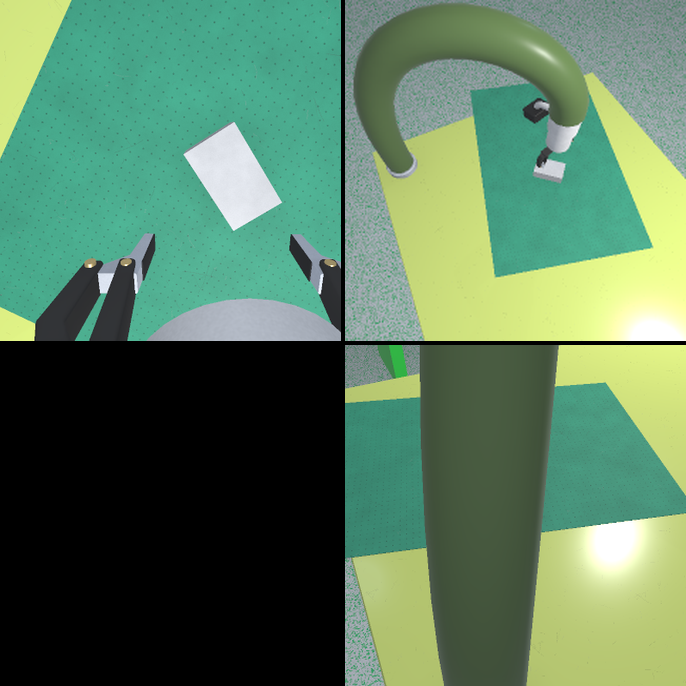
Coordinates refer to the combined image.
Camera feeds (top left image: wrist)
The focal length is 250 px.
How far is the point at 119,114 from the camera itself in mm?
255

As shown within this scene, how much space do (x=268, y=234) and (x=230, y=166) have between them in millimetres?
100

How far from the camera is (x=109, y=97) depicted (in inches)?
9.98

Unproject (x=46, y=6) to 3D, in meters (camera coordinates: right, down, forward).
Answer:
(-0.111, -0.149, 0.247)

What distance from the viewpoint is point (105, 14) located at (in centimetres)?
24.0

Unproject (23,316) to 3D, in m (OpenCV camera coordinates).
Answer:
(-0.170, 0.173, 0.315)

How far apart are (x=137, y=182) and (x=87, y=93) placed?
0.099m

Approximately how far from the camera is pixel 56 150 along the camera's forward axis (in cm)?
27.1

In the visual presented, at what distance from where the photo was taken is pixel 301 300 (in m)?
0.267

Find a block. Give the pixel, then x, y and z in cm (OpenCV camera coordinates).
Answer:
[232, 176], at (5.8, 0.5, 22.0)

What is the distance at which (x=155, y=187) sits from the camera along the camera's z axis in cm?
26.5

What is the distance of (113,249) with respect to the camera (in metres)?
0.284

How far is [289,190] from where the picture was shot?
24.6 centimetres
